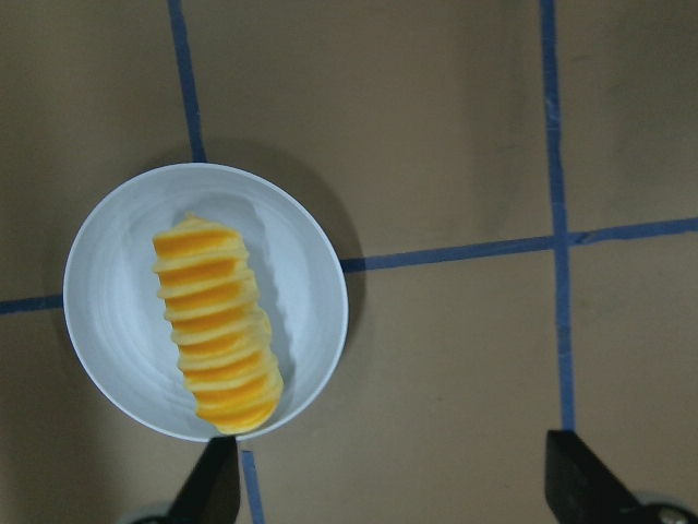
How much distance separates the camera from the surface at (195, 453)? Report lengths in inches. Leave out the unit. 15.8
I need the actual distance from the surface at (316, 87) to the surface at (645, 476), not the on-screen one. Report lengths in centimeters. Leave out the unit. 37.6
